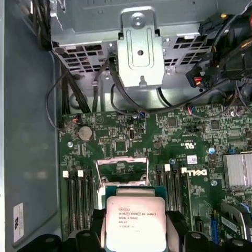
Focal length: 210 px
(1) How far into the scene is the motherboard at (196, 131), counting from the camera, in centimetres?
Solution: It's about 29.1 centimetres away.
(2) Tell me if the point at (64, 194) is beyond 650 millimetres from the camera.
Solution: no
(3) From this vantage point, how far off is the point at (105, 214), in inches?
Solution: I'd estimate 5.7 inches.
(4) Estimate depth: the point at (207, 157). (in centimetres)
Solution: About 29.0 centimetres.
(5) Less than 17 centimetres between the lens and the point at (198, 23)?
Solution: no
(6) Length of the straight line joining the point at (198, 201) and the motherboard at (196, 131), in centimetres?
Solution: I get 9.4 centimetres.
